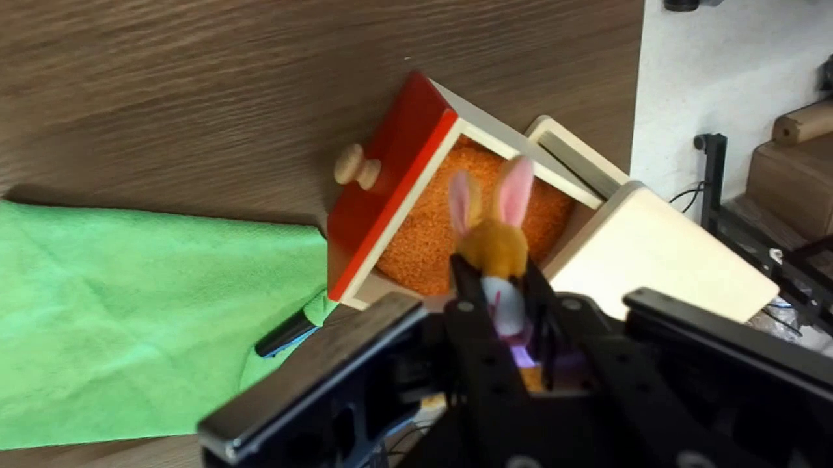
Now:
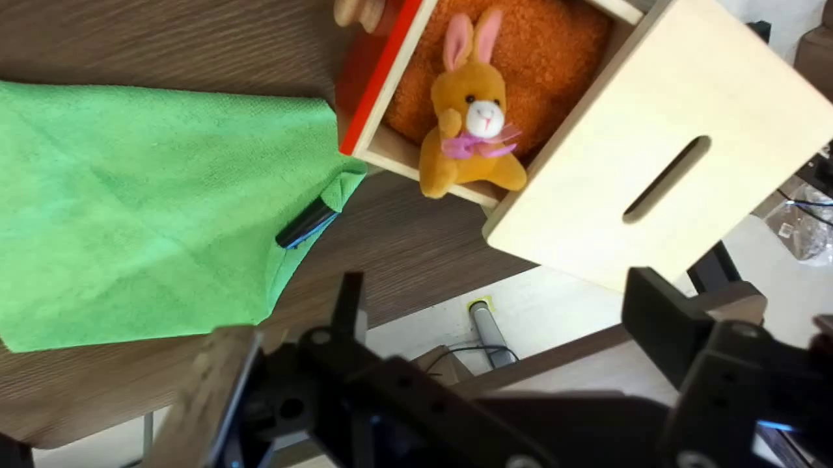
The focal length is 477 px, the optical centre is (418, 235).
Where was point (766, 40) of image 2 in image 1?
[723, 152]
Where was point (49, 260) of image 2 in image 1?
[26, 363]
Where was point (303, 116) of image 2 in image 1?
[295, 242]
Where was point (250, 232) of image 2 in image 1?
[231, 340]
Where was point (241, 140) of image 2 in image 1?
[233, 259]
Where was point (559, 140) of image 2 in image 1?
hidden
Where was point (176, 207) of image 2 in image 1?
[161, 317]
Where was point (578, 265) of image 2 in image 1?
hidden
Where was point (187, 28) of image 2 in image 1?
[197, 164]
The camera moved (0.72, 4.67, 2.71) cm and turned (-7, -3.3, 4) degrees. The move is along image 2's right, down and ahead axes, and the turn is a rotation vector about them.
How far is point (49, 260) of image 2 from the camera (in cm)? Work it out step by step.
In image 1: (26, 363)
Lens distortion: small
With the camera's turn undone = (26, 363) rotated by (7, 3.3, -4) degrees = (87, 322)
Parallax in y = 322 − 260 = 62 px
Pixels from centre = 322 − 235 = 87 px
Depth = (focal length × move down − pixels from centre × move ahead) ÷ parallax = (477 × 4.67 − 87 × 2.71) ÷ 62 = (2227.59 − 235.77) ÷ 62 = 1991.82 ÷ 62 = 32.1 cm
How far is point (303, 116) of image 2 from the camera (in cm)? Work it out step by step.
In image 1: (295, 242)
Lens distortion: small
With the camera's turn undone = (295, 242) rotated by (7, 3.3, -4) degrees = (322, 191)
Parallax in y = 191 − 116 = 75 px
Pixels from centre = 191 − 235 = -44 px
Depth = (focal length × move down − pixels from centre × move ahead) ÷ parallax = (477 × 4.67 − (-44) × 2.71) ÷ 75 = (2227.59 − (-119.24)) ÷ 75 = 2346.83 ÷ 75 = 31.3 cm
